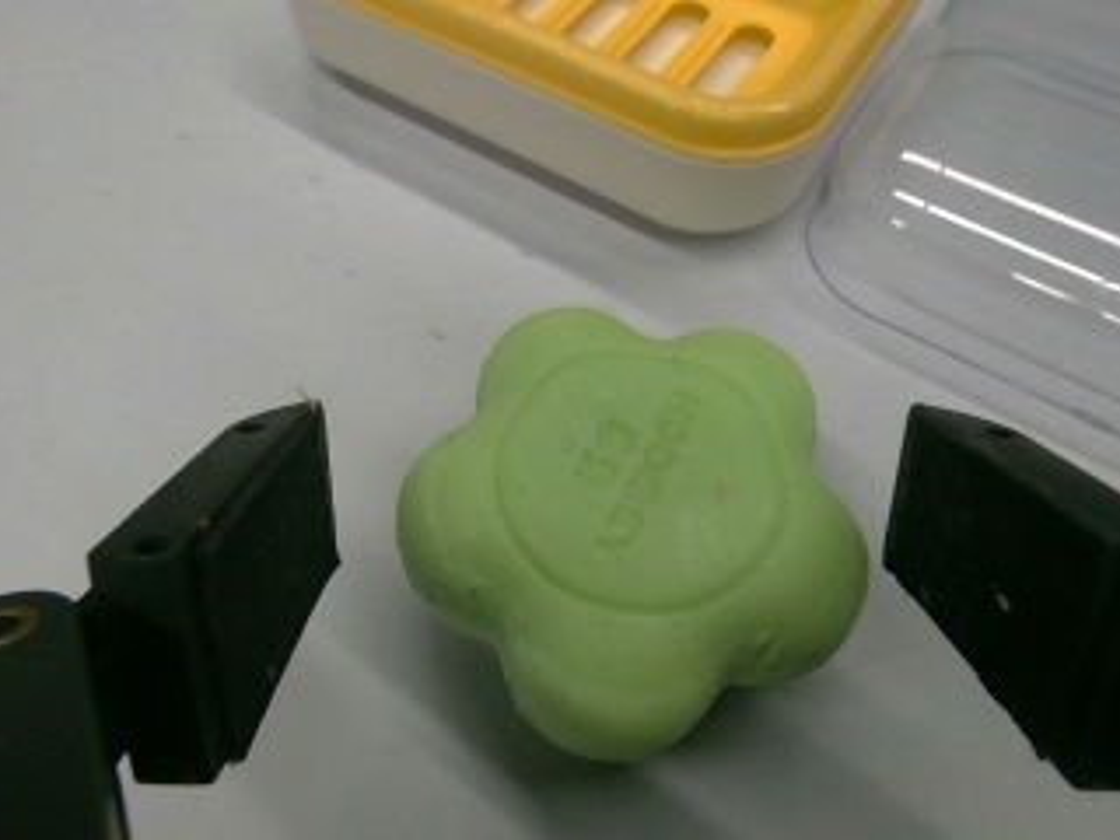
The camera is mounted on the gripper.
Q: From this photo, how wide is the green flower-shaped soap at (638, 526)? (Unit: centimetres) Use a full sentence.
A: The real-world width of the green flower-shaped soap at (638, 526) is close to 6.0 centimetres.
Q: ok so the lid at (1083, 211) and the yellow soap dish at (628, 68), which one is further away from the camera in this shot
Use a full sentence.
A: When the lid at (1083, 211) and the yellow soap dish at (628, 68) are compared by camera distance, the farther is the lid.
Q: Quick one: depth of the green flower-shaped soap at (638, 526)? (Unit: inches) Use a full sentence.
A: Looking through the camera, the green flower-shaped soap at (638, 526) is about 3.8 inches away.
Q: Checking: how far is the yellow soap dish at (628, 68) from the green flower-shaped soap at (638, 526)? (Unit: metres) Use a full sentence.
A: Measured in 3D, the distance from the yellow soap dish at (628, 68) to the green flower-shaped soap at (638, 526) is 0.087 metres.
